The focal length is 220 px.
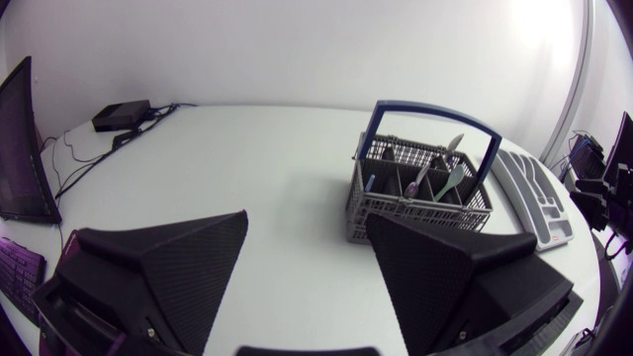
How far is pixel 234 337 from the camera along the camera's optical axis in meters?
0.210

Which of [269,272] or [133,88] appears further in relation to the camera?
[133,88]

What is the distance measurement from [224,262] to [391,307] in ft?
0.915

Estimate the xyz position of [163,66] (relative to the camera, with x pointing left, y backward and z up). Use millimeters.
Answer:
(491, -604, 324)

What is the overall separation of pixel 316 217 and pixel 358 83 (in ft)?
1.563

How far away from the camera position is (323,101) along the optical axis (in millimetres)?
713

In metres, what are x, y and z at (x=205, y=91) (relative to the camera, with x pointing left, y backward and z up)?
(0.344, -0.676, 0.236)

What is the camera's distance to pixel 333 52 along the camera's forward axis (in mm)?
610

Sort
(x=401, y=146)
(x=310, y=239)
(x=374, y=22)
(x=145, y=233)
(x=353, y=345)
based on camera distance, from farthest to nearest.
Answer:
(x=374, y=22) → (x=401, y=146) → (x=310, y=239) → (x=353, y=345) → (x=145, y=233)

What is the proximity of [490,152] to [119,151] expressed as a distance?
2.804 feet

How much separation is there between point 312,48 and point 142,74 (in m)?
0.613

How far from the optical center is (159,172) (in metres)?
0.434

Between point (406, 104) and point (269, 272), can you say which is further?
point (269, 272)

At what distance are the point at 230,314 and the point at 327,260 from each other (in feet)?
0.538

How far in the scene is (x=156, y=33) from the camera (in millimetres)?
524

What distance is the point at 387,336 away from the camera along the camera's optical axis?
8.53 inches

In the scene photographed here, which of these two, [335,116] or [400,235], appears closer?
[400,235]

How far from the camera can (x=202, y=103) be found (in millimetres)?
704

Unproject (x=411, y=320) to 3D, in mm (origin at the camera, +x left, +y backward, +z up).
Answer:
(-42, -65, -63)

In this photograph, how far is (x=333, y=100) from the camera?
0.710 metres

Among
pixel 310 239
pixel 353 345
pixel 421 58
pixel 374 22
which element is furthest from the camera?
pixel 421 58

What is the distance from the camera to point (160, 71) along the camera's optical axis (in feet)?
2.014

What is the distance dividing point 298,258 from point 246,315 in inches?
4.63
